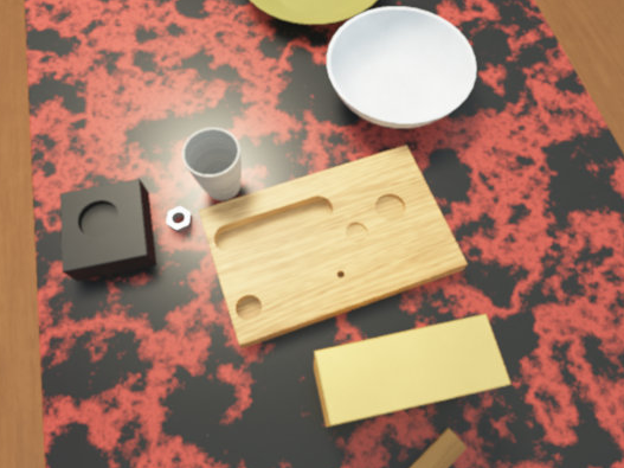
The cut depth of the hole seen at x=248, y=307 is 0.4 inches.
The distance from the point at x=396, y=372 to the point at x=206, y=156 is 10.0 inches.
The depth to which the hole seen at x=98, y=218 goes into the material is 0.3 inches.
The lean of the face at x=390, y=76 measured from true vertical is 90 deg.
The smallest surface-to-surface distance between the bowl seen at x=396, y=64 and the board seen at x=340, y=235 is 0.6 inches.
